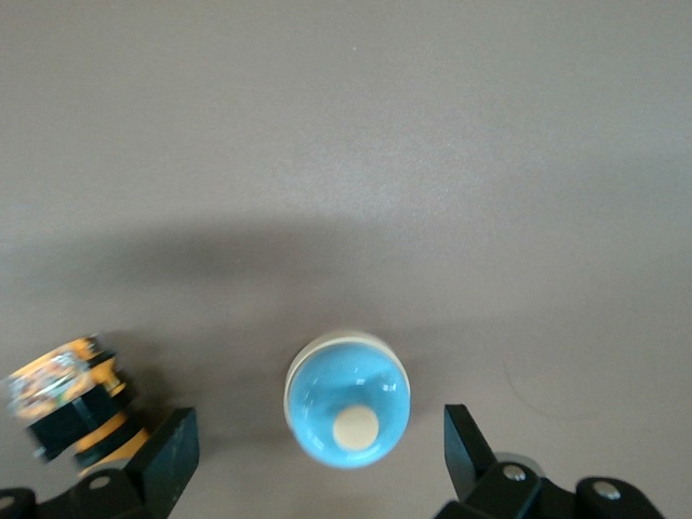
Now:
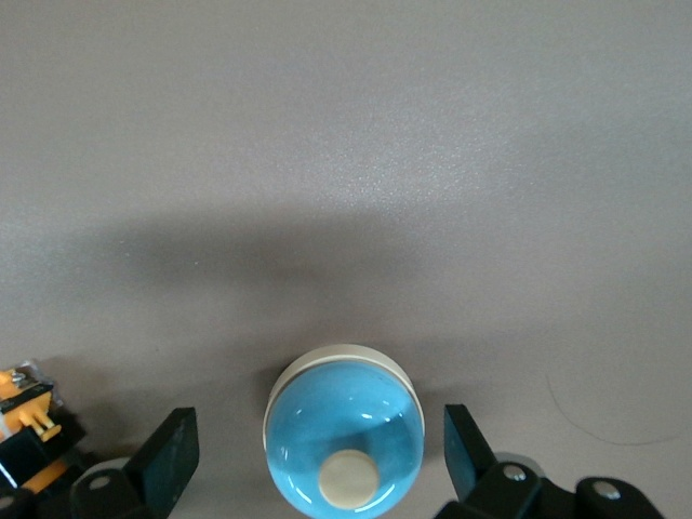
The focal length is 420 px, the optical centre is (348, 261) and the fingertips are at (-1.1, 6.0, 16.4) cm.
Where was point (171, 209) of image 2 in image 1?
[219, 217]
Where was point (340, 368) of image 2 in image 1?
[347, 347]
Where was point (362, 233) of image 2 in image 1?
[369, 244]
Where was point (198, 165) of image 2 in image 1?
[244, 184]
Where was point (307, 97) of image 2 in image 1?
[333, 137]
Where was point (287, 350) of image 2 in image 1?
[303, 334]
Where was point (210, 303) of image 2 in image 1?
[244, 294]
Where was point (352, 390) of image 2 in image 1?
[357, 363]
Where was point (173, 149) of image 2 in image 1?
[225, 170]
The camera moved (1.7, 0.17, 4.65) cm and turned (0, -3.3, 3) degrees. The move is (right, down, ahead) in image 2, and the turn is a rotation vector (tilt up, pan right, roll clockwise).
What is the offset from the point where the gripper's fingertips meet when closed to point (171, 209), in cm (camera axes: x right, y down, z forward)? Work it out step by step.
Match in image 1: (219, 217)
Lens distortion: small
With the camera's turn undone = (219, 217) rotated by (0, 3.3, -3) degrees = (243, 224)
Parallax in x = 243 - 171 = 72 px
Pixels from centre = 243 - 348 = -105 px
Depth = (focal length * move right - pixels from centre * move ahead) / parallax = (420 * 1.7 - (-105) * 4.65) / 72 = (714 - (-488.25)) / 72 = 1202.25 / 72 = 16.7 cm
Right of the camera = (x - centre x) * depth / focal length = (171 - 348) * 16.7 / 420 = -7.0 cm
Down from the camera = (y - centre y) * depth / focal length = (209 - 261) * 16.7 / 420 = -2.1 cm
Offset = (right, down, depth) - fingertips = (-7.0, -2.1, 16.7) - (-1.1, 6.0, 16.4) = (-5.9, -8.1, 0.3) cm
Between the fingers? no
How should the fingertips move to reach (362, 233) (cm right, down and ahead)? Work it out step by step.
Match in image 1: (369, 244)
Lens distortion: small
With the camera's turn undone = (369, 244) rotated by (0, 3.3, -3) degrees = (392, 242)
Parallax in x = 392 - 362 = 30 px
Pixels from centre = 392 - 348 = 44 px
Depth = (focal length * move right - pixels from centre * move ahead) / parallax = (420 * 1.7 - 44 * 4.65) / 30 = (714 - 204.6) / 30 = 509.4 / 30 = 17.0 cm
Right of the camera = (x - centre x) * depth / focal length = (362 - 348) * 17.0 / 420 = 0.6 cm
Down from the camera = (y - centre y) * depth / focal length = (233 - 261) * 17.0 / 420 = -1.1 cm
Offset = (right, down, depth) - fingertips = (0.6, -1.1, 17.0) - (-1.1, 6.0, 16.4) = (1.7, -7.1, 0.6) cm
Between the fingers? no
